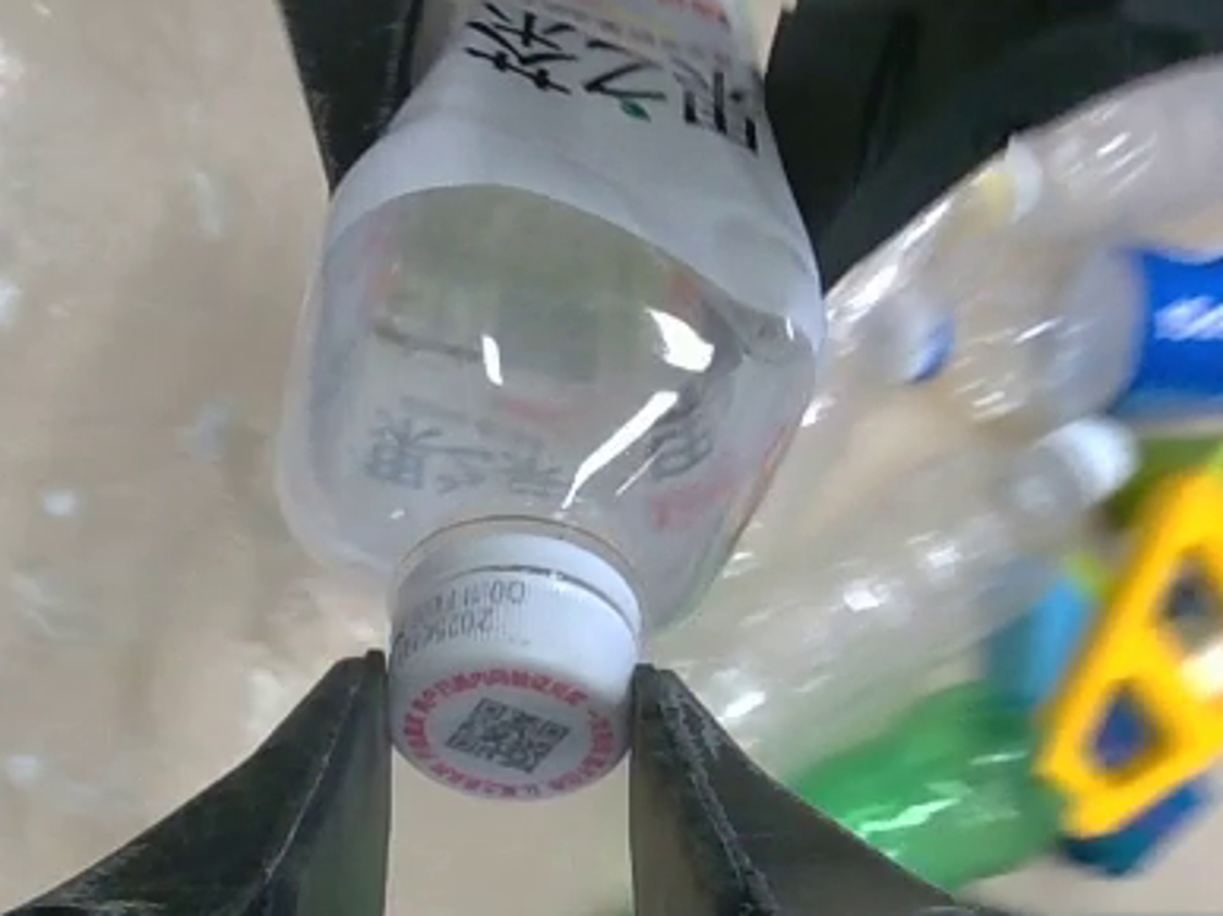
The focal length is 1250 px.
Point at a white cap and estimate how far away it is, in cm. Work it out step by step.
Position in the image: (516, 623)
Edges: (496, 797), (527, 530)
Apparent span = sqrt((527 - 496)^2 + (797 - 530)^2) = 269 px
Actual span ≈ 3.2 cm
Distance from the camera = focal length * actual span / apparent span = 1250 * 3.2 / 269 = 14.9 cm
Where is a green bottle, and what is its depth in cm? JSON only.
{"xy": [937, 794], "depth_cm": 39.1}
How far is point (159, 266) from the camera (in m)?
0.375
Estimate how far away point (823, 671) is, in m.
0.388
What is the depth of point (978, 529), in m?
0.415
